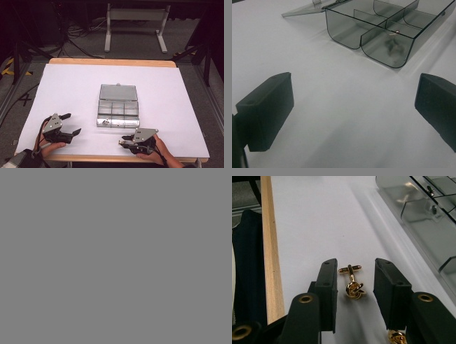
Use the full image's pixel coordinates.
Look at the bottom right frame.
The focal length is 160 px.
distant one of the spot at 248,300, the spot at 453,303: the spot at 248,300
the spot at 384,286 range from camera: 7.8 centimetres
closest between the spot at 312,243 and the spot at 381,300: the spot at 381,300
